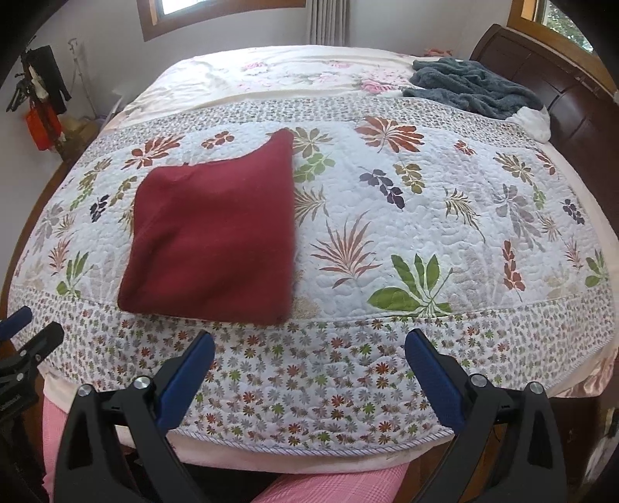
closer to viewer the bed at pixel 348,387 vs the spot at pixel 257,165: The bed at pixel 348,387
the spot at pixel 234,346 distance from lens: 26 centimetres
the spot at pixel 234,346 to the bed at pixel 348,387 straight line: 14 centimetres
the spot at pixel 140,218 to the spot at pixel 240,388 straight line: 26 centimetres
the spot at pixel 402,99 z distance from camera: 56 centimetres
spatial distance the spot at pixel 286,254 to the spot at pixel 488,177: 49 centimetres
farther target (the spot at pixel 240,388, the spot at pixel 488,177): The spot at pixel 488,177
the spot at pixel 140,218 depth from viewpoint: 27 centimetres
